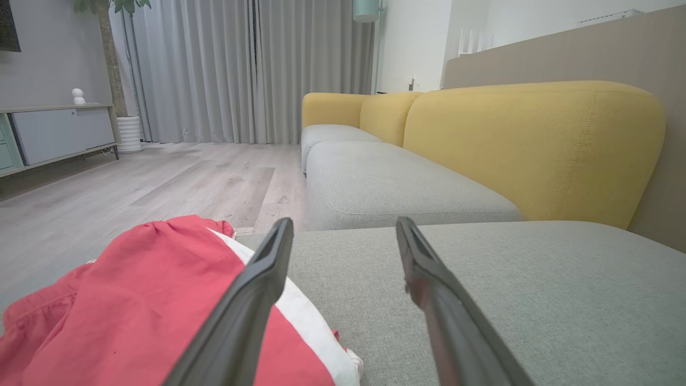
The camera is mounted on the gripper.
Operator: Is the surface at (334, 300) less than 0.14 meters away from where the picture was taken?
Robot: No.
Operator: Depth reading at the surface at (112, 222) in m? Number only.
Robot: 1.21
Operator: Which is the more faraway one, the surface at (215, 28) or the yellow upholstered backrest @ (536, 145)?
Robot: surface at (215, 28)
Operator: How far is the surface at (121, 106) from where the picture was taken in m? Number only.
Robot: 2.53
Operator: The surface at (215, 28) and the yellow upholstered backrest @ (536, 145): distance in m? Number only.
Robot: 3.58
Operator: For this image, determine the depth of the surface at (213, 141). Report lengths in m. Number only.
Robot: 3.40
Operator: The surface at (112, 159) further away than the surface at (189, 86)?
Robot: No.
